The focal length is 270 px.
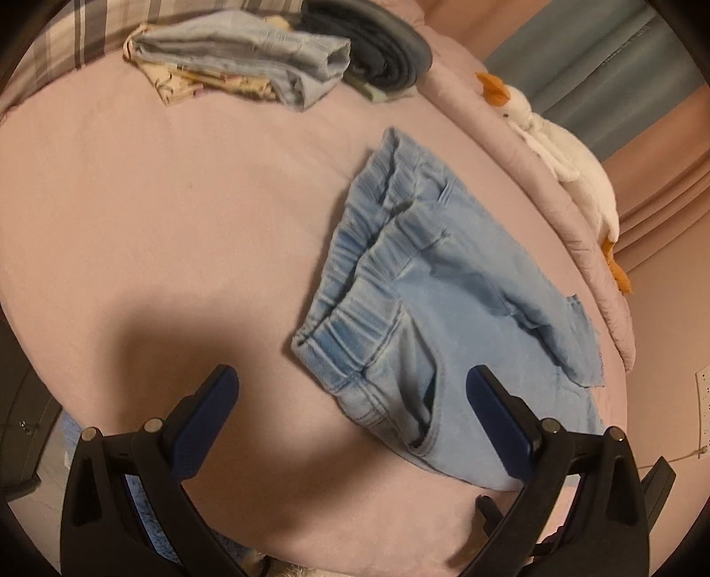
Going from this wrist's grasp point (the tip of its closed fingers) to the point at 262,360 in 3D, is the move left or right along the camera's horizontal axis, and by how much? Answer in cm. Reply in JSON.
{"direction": "left", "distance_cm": 4.6}

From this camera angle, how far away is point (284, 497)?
101 millimetres

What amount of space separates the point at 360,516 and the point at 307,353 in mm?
101

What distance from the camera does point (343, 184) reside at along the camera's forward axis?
8.29 inches

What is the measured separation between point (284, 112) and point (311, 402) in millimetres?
248

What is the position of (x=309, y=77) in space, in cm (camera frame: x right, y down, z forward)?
(-4.6, -21.3, 21.1)

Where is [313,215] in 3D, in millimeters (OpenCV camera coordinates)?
(-29, -50, 182)

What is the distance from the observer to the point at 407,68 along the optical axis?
285 mm

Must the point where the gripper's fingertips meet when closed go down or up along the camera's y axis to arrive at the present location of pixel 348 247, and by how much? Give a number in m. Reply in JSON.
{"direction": "up", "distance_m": 0.058}

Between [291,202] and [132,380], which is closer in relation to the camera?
[132,380]

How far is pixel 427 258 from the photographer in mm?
173

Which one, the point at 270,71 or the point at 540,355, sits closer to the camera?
the point at 270,71

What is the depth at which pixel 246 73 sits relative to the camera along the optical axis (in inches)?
7.24

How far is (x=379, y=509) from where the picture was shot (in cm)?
11.8

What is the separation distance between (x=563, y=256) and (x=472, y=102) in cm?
40.1

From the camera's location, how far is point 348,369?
12.3 cm

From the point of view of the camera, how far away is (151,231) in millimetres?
119

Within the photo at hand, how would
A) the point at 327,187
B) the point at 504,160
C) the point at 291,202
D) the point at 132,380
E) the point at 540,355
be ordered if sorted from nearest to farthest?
1. the point at 132,380
2. the point at 291,202
3. the point at 327,187
4. the point at 540,355
5. the point at 504,160

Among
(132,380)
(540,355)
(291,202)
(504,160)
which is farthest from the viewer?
(504,160)

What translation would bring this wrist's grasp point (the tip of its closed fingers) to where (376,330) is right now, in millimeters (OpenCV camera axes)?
(10, -14, 2)

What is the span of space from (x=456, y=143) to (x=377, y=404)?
0.45 meters

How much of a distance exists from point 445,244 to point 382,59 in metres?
0.30

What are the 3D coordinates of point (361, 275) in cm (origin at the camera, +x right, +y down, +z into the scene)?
(0.3, -0.7, 14.9)

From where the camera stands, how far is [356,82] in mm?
305

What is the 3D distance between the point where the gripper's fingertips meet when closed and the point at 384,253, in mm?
64

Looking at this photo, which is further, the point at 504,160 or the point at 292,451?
the point at 504,160

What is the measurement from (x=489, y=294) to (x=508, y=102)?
0.70m
